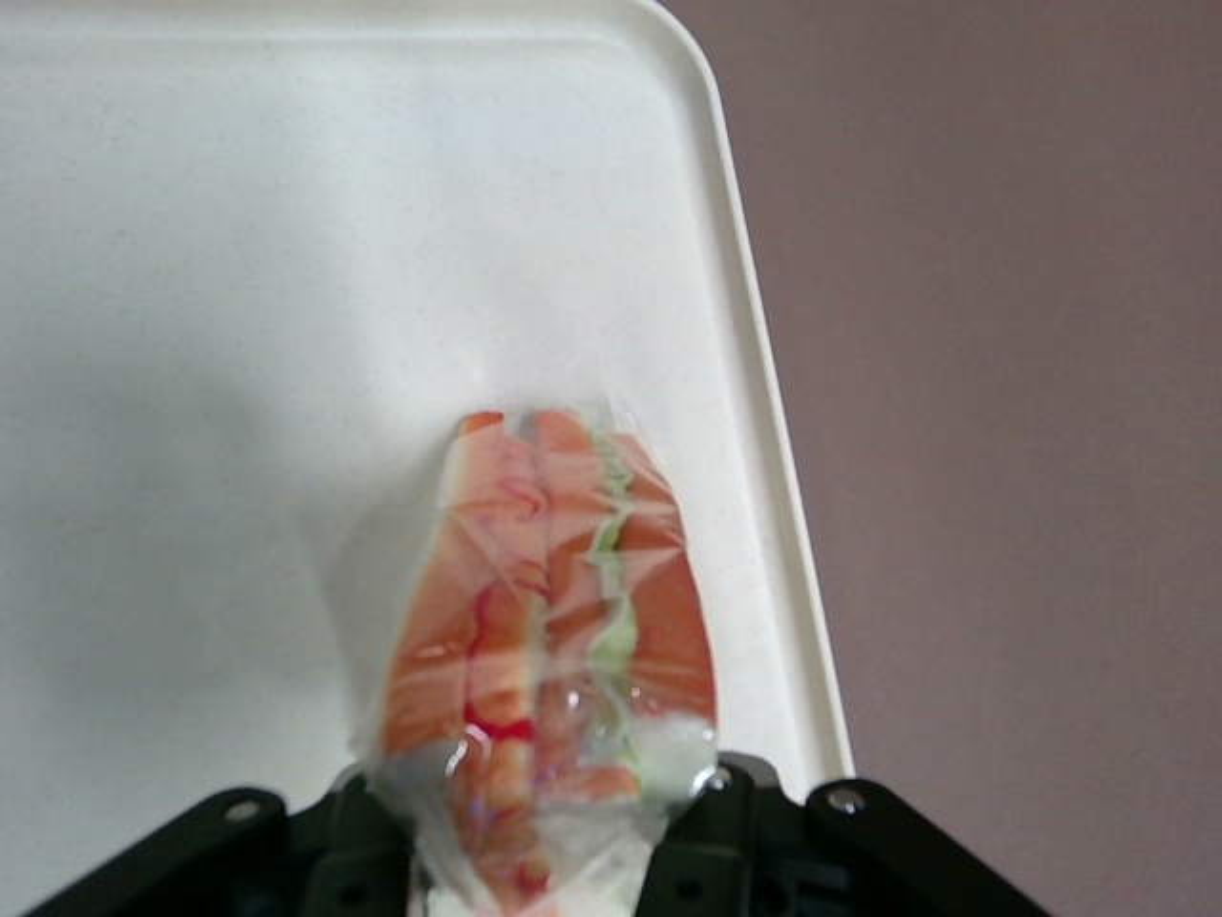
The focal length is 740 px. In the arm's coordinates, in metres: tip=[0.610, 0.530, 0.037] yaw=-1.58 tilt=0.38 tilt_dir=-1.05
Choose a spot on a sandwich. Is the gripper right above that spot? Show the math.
Sandwich: pixel (547, 612)
Spot straight below the gripper: (533, 673)
Offset right in the picture: about -0.015 m
Offset up in the picture: about 0.028 m
Picture right, in the arm's axes = (cos(yaw), sin(yaw)) = (cos(-1.58), sin(-1.58)) = (-0.009, -1.000)
Picture up, in the arm's axes = (-sin(yaw), cos(yaw)) = (1.000, -0.009)
Move = offset right * picture right + offset up * picture up = -0.015 * (-0.009, -1.000) + 0.028 * (1.000, -0.009) = (0.028, 0.015) m
Goal = tip + move = (0.610, 0.530) + (0.028, 0.015) = (0.638, 0.545) m
Distance to move = sqrt(0.028^2 + 0.015^2) = 0.032 m
Lined up (within 0.02 m)? 0.032 >= 0.02, so no
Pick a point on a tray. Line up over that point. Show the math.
Tray: pixel (287, 230)
Spot straight below the gripper: (533, 673)
Offset right in the picture: about -0.059 m
Offset up in the picture: about 0.112 m
Picture right, in the arm's axes = (cos(yaw), sin(yaw)) = (cos(-1.58), sin(-1.58)) = (-0.009, -1.000)
Picture up, in the arm's axes = (-sin(yaw), cos(yaw)) = (1.000, -0.009)
Move = offset right * picture right + offset up * picture up = -0.059 * (-0.009, -1.000) + 0.112 * (1.000, -0.009) = (0.113, 0.058) m
Goal = tip + move = (0.610, 0.530) + (0.113, 0.058) = (0.723, 0.588) m
Distance to move = sqrt(0.113^2 + 0.058^2) = 0.127 m
Lined up to begin with (within 0.02 m)? 0.127 >= 0.02, so no
